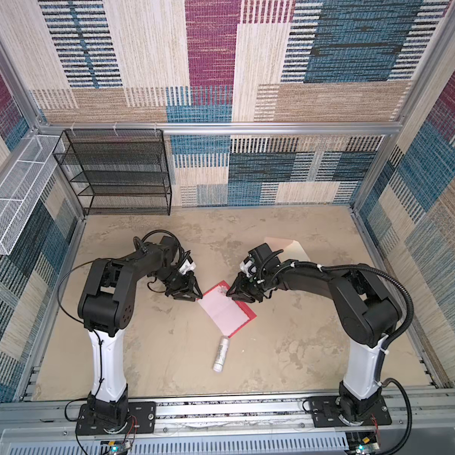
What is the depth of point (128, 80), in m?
0.850
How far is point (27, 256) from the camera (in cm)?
90.4
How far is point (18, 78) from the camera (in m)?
0.829
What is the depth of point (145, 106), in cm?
91.6
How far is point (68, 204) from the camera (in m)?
1.174
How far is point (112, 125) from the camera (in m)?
0.937
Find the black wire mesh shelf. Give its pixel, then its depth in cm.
(112, 172), 111.7 cm
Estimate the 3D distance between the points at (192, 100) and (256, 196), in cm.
49.0
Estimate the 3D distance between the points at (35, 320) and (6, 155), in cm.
52.0
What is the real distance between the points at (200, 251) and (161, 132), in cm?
45.9
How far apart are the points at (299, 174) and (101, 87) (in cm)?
76.9
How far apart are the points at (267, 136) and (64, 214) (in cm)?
83.2
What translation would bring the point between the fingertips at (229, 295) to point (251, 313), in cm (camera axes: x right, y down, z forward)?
6.8, 5.3, -1.8
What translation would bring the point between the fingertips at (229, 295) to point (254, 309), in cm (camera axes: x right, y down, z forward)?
7.7, 3.9, -2.5
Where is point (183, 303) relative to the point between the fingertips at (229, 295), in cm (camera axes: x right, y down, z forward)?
-15.4, 2.5, 0.5
